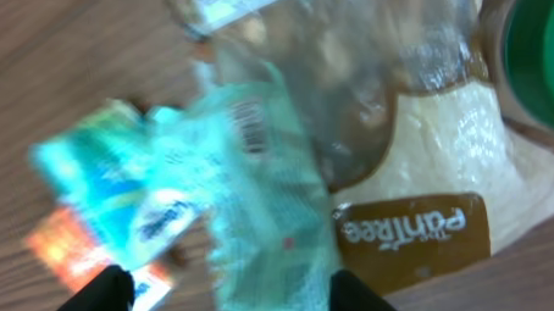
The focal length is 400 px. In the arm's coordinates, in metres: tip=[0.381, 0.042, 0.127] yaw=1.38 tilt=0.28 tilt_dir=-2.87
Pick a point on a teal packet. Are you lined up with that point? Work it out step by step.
Teal packet: pixel (233, 153)
Going straight down, the gripper lands at: (264, 186)
Gap right in the image ~ -0.014 m
Gap up in the image ~ 0.015 m
Image right, in the arm's axes = (cos(yaw), sin(yaw)) = (cos(1.38), sin(1.38)) = (0.190, 0.982)
Image up, in the arm's axes = (-sin(yaw), cos(yaw)) = (-0.982, 0.190)
Move = gap right * image right + gap up * image up = -0.014 * (0.190, 0.982) + 0.015 * (-0.982, 0.190) = (-0.017, -0.011) m
Target = tip + move = (0.381, 0.042) + (-0.017, -0.011) = (0.364, 0.031) m
Distance to move = sqrt((-0.017)**2 + (-0.011)**2) = 0.02025 m
Lined up (within 0.02 m)? 0.02025 >= 0.02, so no
